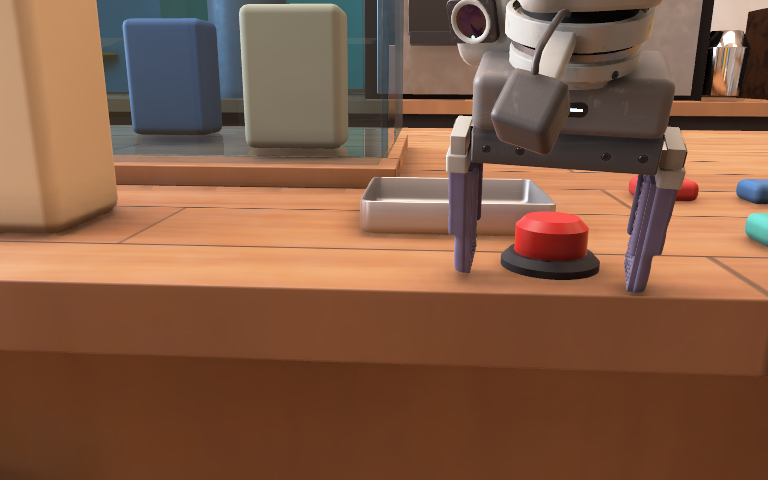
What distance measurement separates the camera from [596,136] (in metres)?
0.308

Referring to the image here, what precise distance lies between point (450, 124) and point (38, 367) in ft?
6.483

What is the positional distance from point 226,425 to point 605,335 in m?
0.322

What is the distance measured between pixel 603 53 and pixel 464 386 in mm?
298

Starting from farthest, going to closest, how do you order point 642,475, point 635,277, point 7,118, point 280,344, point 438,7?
point 438,7
point 642,475
point 7,118
point 280,344
point 635,277

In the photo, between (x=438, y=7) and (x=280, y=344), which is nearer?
(x=280, y=344)

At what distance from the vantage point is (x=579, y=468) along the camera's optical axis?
50.5 cm

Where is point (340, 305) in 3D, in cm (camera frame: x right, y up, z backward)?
(-2.7, -4.0, -37.5)

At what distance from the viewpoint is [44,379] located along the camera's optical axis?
1.699 ft

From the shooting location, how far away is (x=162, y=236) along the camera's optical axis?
494mm

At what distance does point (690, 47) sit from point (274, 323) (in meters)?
2.384

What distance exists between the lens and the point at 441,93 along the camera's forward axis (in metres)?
2.383

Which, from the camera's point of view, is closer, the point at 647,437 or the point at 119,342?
the point at 119,342

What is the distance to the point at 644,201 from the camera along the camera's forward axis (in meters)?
0.332

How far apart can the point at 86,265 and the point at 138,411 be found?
165mm

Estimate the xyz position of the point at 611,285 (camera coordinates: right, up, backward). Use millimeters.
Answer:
(142, -28, -380)

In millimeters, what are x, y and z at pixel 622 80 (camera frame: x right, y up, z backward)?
(114, 76, -290)

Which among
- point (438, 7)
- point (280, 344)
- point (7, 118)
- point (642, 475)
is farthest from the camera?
point (438, 7)

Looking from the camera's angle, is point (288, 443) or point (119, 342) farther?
point (288, 443)

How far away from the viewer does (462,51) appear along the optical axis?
345 millimetres

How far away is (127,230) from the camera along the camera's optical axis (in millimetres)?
513

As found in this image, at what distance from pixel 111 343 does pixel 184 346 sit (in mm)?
48

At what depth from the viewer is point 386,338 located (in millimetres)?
379
